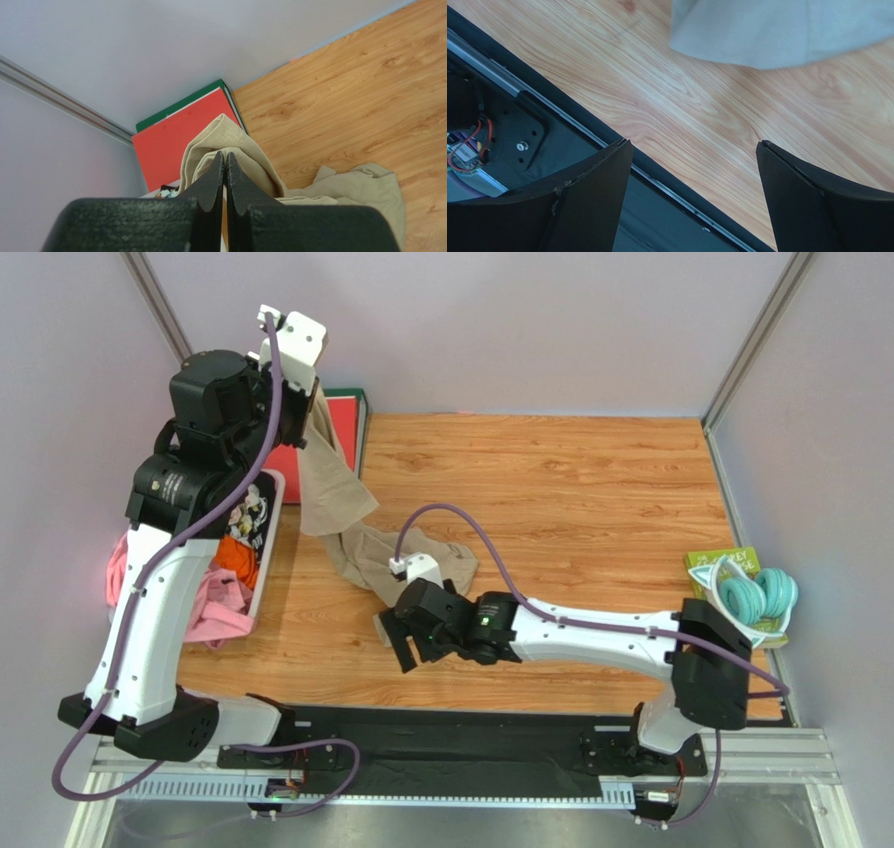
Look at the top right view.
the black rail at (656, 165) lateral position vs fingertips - 4.0 centimeters left
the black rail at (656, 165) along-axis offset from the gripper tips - 4.8 centimeters
